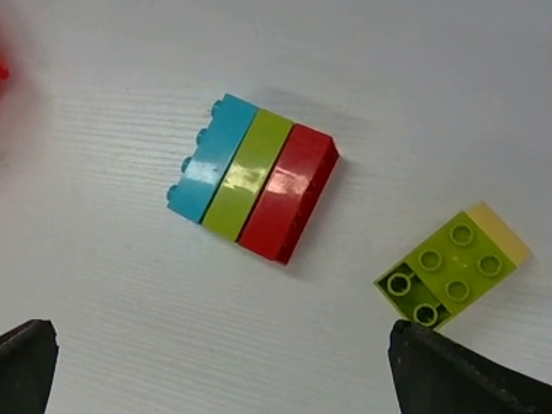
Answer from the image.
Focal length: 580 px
### length the lime green lego at (245, 178) please
Report lengths in cm.
It comes to about 6.2 cm.

### I'd like to know the width of the lime green lego at (245, 178). Report lengths in cm.
1.8 cm, roughly.

### Tell me the distance between the camera and the lime green lego at (245, 178). Report lengths in cm.
Somewhere near 27.1 cm.

